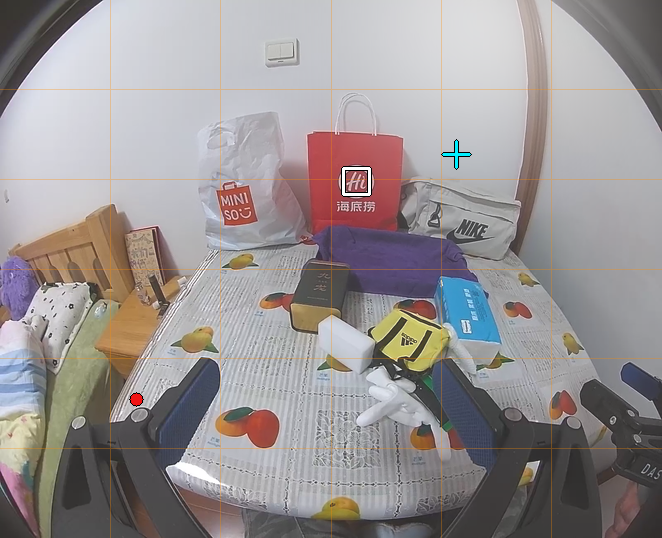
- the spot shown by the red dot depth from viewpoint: 0.28 metres
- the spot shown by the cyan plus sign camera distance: 0.63 metres
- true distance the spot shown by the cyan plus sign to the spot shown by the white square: 0.36 metres
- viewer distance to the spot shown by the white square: 0.58 metres
